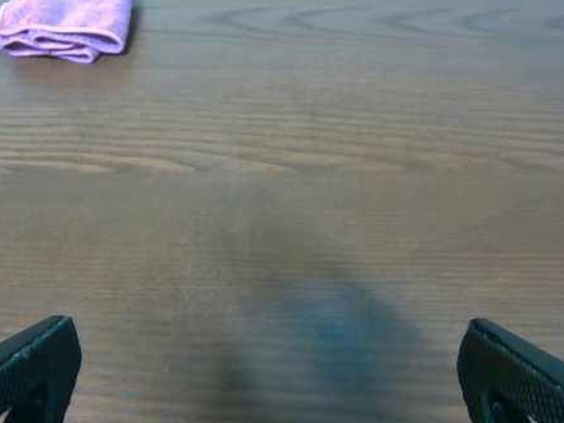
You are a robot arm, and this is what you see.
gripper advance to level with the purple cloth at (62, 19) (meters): 0.36
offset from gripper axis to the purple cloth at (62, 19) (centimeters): left by 20, then up by 5
